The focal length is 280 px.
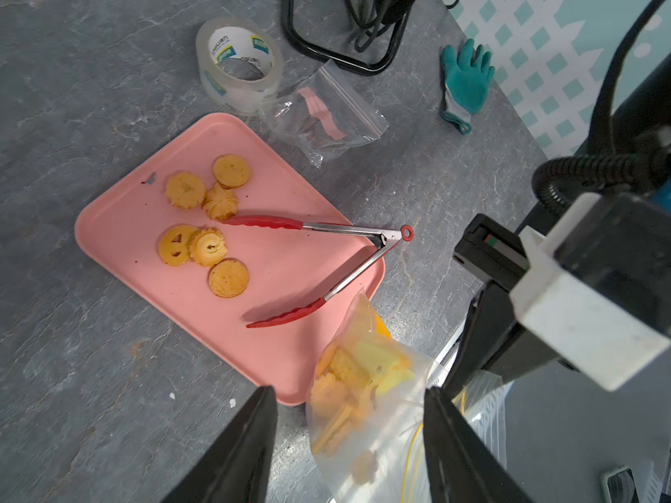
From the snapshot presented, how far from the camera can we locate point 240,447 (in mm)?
72

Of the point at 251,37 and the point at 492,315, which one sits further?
the point at 251,37

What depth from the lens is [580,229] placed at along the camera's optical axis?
80 mm

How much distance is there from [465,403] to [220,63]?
18.18 inches

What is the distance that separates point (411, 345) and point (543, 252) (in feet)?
1.105

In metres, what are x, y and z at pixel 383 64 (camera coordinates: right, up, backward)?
(0.083, 0.297, -0.465)

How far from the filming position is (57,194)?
0.300 meters

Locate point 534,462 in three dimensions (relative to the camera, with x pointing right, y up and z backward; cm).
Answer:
(30.8, -30.4, -42.8)

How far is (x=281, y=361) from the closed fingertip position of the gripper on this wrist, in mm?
259

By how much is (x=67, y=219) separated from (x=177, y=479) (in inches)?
10.52

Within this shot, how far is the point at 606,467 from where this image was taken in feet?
1.552

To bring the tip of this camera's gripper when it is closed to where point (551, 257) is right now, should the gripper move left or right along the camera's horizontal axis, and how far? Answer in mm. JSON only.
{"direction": "right", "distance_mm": 64}

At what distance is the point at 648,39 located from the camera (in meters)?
0.447

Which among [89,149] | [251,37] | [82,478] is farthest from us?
[251,37]

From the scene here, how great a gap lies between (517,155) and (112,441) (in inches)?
30.17

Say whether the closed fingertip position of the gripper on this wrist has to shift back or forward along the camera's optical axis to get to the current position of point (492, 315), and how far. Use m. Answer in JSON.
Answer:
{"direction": "forward", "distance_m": 0.056}

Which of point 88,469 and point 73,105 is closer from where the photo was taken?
point 88,469

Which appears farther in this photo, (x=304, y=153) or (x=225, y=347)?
(x=304, y=153)

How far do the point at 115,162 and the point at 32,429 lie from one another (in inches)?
9.75

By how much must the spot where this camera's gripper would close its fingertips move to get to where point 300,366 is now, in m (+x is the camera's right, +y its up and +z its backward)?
(-0.045, -0.081, -0.246)

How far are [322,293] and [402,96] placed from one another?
0.372 metres

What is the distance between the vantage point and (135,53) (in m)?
0.355

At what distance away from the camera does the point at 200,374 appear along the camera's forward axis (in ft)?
1.016

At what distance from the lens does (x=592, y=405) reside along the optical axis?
494 millimetres

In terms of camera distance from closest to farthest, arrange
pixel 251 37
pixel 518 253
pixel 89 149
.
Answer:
pixel 518 253 < pixel 89 149 < pixel 251 37

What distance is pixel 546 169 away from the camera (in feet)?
0.459

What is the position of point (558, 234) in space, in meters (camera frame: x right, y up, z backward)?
(0.076, 0.006, -0.092)
